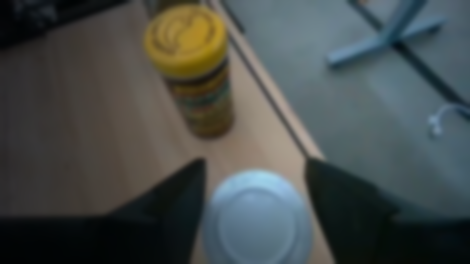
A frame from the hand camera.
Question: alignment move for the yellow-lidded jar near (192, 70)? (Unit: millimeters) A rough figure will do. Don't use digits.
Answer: left by thirty-three millimetres, up by forty-one millimetres

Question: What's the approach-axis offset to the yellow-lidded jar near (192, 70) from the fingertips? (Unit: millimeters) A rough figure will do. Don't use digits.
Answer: forty-one millimetres

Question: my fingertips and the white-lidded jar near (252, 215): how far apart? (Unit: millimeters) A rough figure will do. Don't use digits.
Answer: thirty-two millimetres

